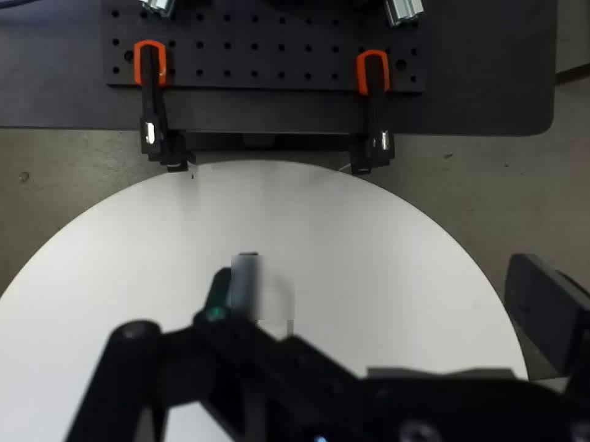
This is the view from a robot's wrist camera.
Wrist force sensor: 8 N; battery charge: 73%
**Question:** What's the camera depth reading for the dark platform @ (24,92) (millimeters)? Leave out the unit.
**Answer:** 428

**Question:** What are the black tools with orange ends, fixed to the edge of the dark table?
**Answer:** Clamps

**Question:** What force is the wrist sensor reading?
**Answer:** The wrist force sensor reads 8 N.

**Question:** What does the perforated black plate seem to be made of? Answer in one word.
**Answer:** Metal

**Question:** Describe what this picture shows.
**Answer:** A view from above shows a round white surface next to a dark table with a perforated plate held on by two clamps, with dark, blurry gripper parts in the foreground.

